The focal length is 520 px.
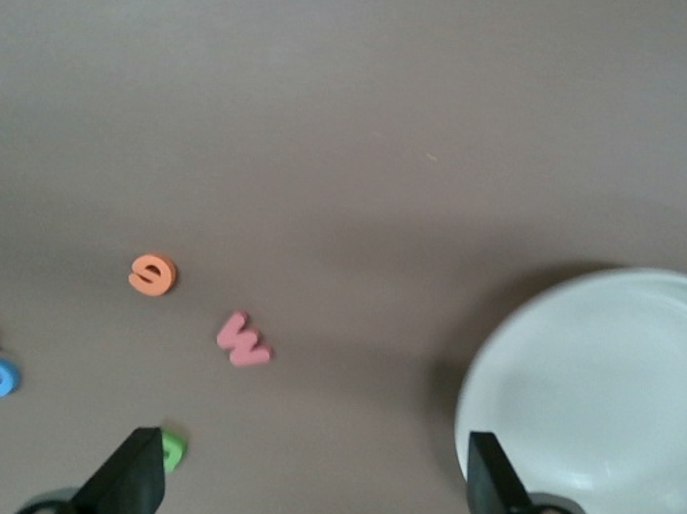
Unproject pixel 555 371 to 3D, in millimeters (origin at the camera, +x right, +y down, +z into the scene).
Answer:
(134, 72, 324)

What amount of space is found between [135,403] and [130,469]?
24.4 centimetres

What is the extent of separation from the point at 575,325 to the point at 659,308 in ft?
0.164

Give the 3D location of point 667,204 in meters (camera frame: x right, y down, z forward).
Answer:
(0.191, -0.031, 0.299)

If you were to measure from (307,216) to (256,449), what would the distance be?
0.548ft

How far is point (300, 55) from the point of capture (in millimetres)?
289

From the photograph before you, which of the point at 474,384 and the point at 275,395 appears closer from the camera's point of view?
the point at 474,384

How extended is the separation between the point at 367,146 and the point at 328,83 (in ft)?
0.136

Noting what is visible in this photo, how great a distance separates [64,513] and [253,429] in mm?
251

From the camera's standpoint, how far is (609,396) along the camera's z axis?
32.8 cm

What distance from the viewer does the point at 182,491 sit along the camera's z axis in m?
0.369

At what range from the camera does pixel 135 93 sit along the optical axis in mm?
299

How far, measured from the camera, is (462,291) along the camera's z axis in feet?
1.047

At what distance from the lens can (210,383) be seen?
13.57 inches

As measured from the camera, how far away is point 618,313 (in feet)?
1.021

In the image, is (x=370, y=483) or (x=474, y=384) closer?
(x=474, y=384)

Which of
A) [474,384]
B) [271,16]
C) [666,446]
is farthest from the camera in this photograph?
[666,446]

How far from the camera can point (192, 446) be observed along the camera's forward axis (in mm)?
358

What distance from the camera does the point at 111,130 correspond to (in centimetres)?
30.5

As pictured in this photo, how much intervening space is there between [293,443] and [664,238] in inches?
10.62

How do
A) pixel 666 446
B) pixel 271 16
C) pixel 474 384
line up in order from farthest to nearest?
pixel 666 446 → pixel 474 384 → pixel 271 16

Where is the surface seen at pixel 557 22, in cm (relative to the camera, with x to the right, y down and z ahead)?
(11.7, -12.8, 27.7)

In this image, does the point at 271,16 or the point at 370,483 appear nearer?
the point at 271,16
